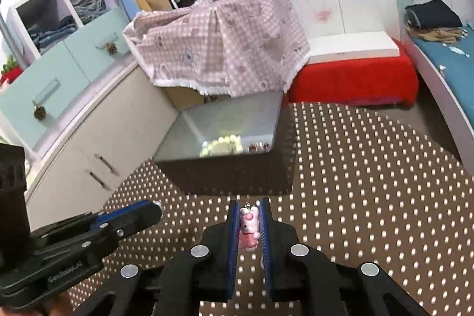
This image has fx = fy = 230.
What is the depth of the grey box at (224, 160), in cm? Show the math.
Actual span: about 11.6 cm
Endpoints: (224, 100), (224, 195)
Span in pixels = 195 - 100 = 95 px
Depth = focal length * actual span / span in pixels = 230 * 11.6 / 95 = 28.1 cm
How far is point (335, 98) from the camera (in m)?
1.205
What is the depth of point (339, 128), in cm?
26.4
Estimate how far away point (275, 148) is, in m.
0.190
